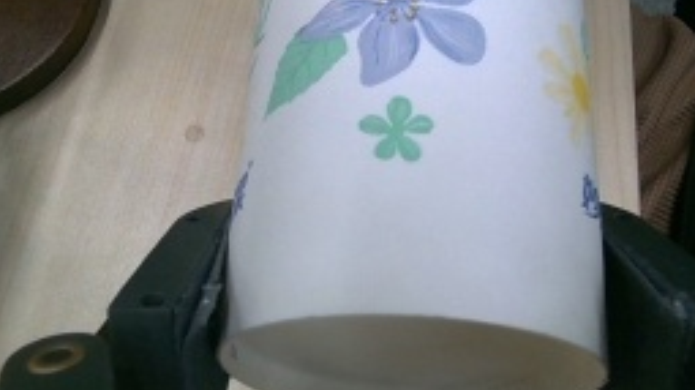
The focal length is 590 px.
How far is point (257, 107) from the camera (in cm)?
7.7
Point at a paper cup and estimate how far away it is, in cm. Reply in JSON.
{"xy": [415, 255], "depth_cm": 5.9}
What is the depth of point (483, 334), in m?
0.061
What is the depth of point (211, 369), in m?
0.074
